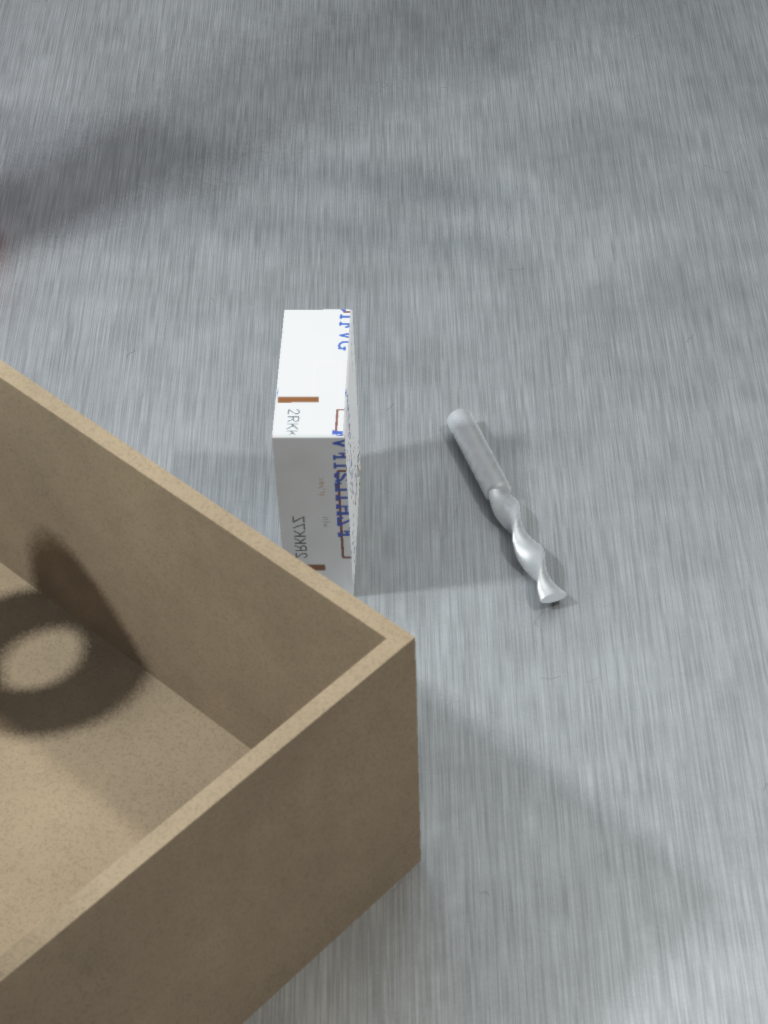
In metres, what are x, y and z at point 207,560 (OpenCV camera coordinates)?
(-0.061, 0.017, 0.718)

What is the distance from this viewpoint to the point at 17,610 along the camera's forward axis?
83.2 centimetres

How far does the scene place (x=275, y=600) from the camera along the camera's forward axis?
698mm

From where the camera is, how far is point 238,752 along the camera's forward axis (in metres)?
0.78

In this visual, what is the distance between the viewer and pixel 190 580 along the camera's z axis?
73.6cm

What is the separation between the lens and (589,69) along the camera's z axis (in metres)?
1.10

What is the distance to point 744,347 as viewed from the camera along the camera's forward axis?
93.9 cm

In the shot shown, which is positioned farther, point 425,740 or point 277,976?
point 425,740

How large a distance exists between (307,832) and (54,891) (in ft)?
0.39

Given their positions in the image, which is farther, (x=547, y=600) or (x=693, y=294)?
(x=693, y=294)

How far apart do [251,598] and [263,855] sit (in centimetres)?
9.8

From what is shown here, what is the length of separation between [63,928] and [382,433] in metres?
0.37

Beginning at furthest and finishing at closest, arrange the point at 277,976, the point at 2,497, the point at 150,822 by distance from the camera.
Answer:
1. the point at 2,497
2. the point at 150,822
3. the point at 277,976

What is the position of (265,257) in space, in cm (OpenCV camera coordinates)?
(-5.7, -12.2, 99.6)

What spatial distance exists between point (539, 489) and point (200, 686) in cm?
18.3

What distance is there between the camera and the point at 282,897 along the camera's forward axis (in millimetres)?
676

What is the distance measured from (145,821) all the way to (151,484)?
12.9cm

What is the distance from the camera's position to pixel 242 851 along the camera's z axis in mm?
641

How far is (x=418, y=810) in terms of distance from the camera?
722 millimetres

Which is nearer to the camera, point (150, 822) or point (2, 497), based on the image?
point (150, 822)

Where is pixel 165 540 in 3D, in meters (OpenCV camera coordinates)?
(-0.077, 0.010, 0.732)

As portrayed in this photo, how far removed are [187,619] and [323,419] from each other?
0.09 m

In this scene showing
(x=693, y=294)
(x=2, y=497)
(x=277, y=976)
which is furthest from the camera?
(x=693, y=294)
